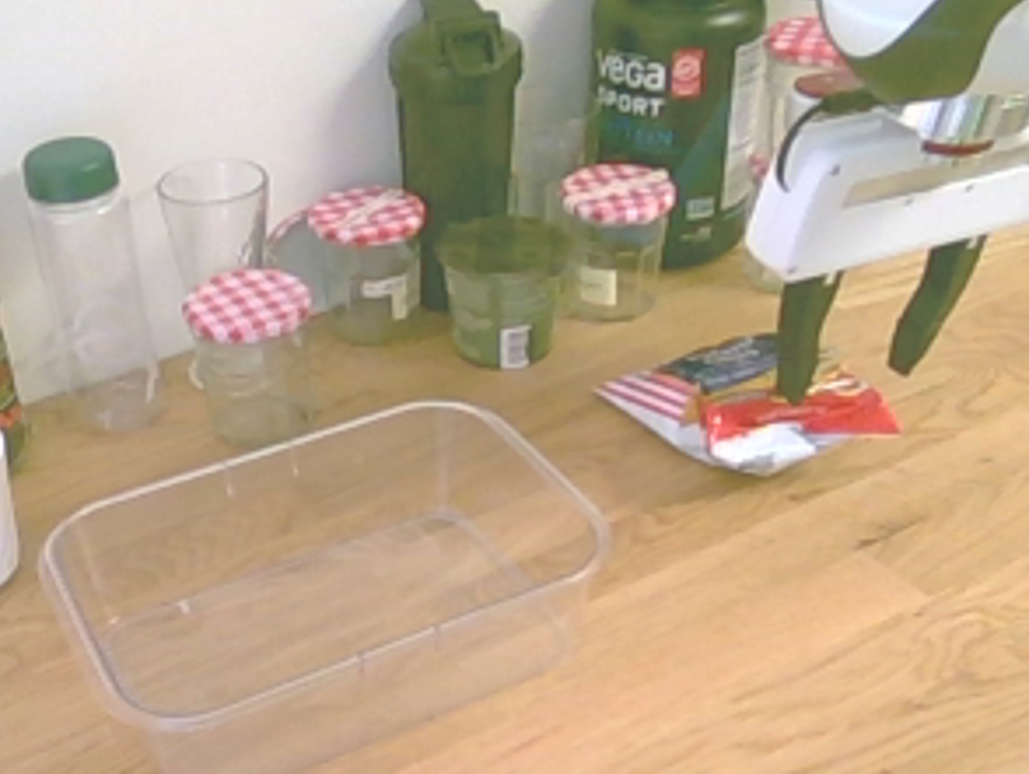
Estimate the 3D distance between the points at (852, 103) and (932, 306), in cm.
17.4
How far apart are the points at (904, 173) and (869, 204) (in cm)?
2.5
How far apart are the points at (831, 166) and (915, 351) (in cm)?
19.0
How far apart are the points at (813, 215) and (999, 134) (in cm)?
9.5
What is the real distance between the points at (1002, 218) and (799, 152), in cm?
16.1
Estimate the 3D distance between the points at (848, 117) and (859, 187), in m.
0.04
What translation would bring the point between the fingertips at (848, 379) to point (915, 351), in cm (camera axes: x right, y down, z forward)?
4.0, -1.7, 0.1
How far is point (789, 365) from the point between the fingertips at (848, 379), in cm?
5.5
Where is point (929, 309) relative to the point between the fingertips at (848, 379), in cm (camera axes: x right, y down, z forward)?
4.1, -3.9, -1.7
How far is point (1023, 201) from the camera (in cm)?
76.4
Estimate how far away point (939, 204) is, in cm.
73.5
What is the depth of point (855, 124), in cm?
69.1
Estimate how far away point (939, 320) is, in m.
0.81
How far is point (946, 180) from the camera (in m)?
0.73
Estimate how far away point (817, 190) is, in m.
0.69
